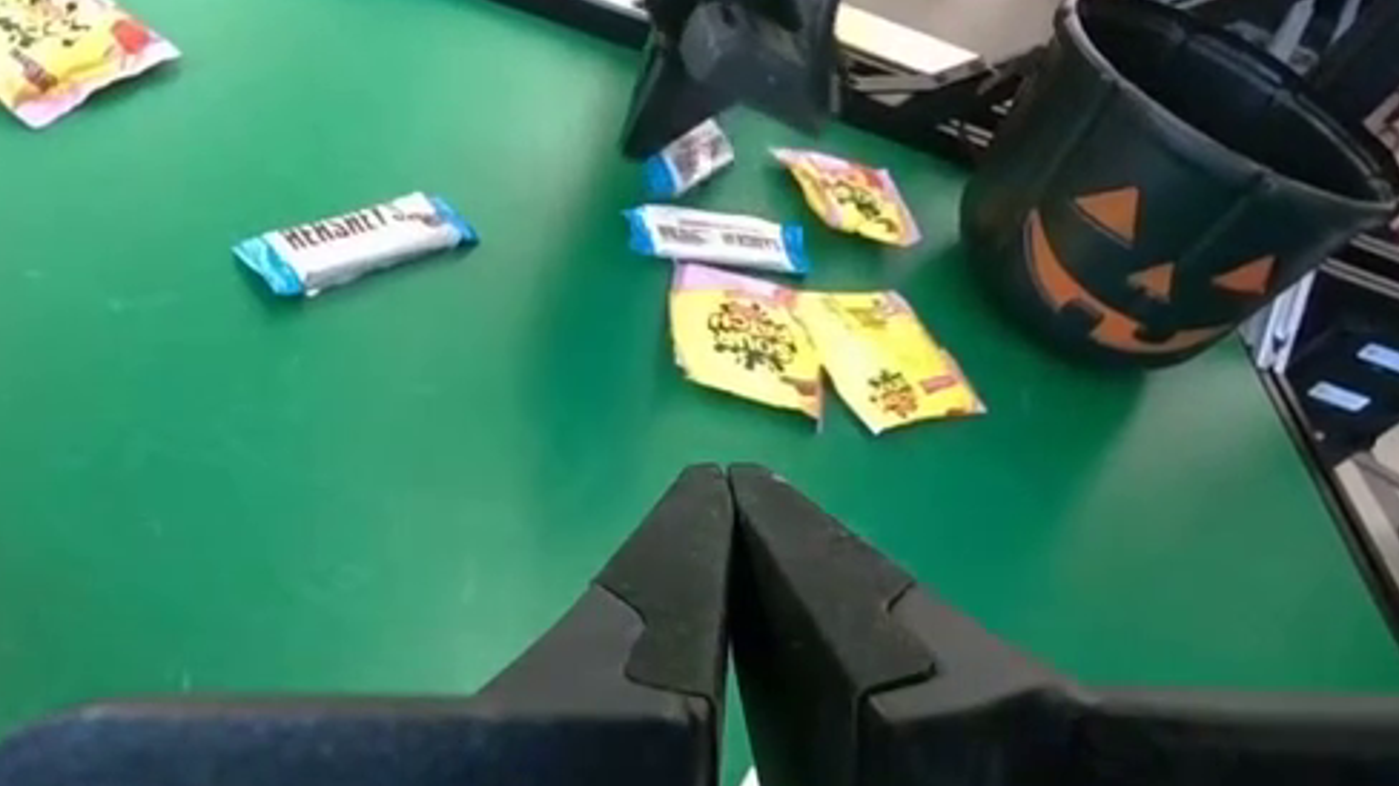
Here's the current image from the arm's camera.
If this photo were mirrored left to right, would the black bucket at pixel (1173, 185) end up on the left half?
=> yes
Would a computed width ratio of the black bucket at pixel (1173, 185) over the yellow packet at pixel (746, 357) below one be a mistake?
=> yes
